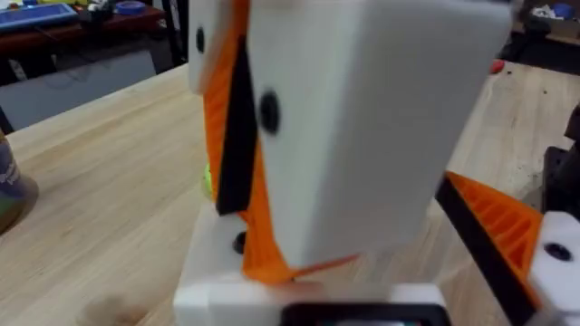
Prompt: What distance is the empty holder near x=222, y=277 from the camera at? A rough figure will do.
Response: 0.13 m

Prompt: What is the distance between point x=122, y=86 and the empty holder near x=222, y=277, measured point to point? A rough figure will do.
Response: 1.59 m

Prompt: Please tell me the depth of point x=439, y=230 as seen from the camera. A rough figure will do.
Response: 0.38 m

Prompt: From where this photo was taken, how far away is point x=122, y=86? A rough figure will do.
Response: 1.49 m

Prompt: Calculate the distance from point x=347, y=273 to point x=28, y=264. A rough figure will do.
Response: 0.32 m

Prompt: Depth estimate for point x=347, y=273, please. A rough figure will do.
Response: 0.33 m

